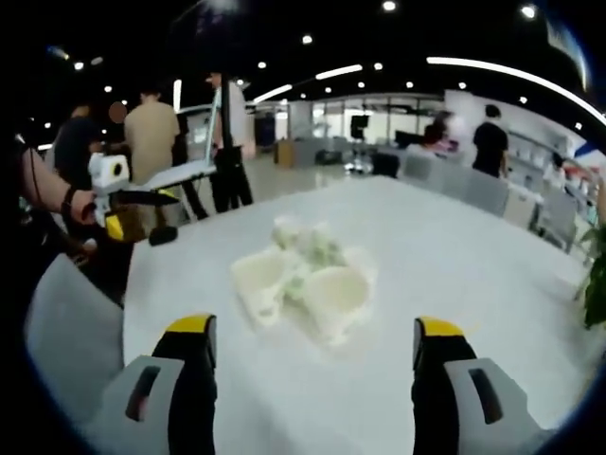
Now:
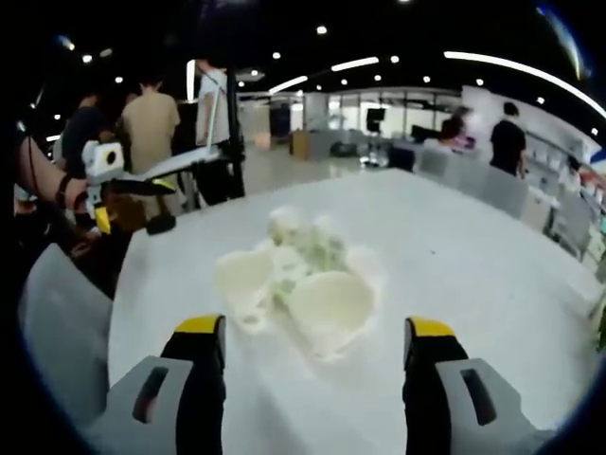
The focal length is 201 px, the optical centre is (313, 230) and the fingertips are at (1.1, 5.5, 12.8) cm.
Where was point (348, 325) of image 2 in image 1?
[349, 313]
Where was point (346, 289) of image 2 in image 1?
[346, 282]
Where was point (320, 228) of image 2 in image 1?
[320, 233]
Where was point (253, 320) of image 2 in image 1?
[268, 313]
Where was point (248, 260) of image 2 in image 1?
[262, 261]
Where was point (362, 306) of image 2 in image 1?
[359, 296]
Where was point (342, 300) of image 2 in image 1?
[343, 292]
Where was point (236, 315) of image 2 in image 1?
[252, 309]
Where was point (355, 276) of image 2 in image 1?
[352, 271]
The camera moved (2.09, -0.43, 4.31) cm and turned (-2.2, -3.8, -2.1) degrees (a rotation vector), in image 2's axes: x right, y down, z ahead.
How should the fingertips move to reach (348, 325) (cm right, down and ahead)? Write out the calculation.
Match in image 1: (349, 313)
Lens distortion: too large to triangulate
Estimated depth ≈ 15.0 cm
Right of the camera ≈ 2.9 cm
Down from the camera ≈ 7.8 cm
Offset = (right, down, depth) − fingertips = (2.9, 7.8, 15.0) − (1.1, 5.5, 12.8) = (1.8, 2.3, 2.2) cm
Between the fingers? no
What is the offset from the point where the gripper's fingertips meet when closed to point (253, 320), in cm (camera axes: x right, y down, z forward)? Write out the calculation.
Match in image 1: (268, 313)
Lens distortion: too large to triangulate
Estimated depth ≈ 19.9 cm
Right of the camera ≈ -6.6 cm
Down from the camera ≈ 10.0 cm
Offset = (right, down, depth) − fingertips = (-6.6, 10.0, 19.9) − (1.1, 5.5, 12.8) = (-7.7, 4.5, 7.1) cm
Between the fingers? no
